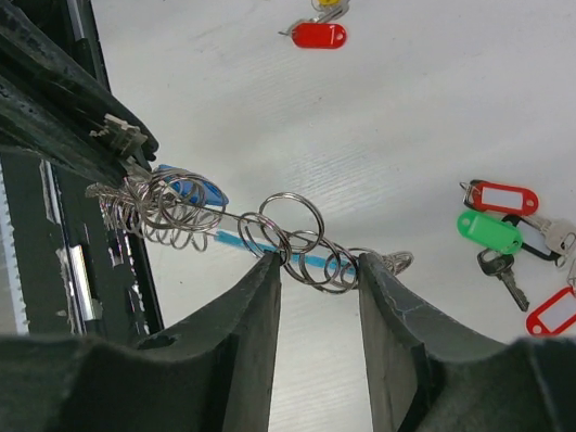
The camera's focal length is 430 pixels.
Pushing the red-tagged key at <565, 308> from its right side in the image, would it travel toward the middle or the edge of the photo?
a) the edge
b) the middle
b
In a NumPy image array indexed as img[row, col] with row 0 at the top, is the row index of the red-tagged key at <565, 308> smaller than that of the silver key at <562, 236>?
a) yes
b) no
b
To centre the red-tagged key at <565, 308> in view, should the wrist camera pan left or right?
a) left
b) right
b
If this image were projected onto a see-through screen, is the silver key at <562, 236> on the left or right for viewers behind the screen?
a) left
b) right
a
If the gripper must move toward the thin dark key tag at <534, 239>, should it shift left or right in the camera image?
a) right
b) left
a
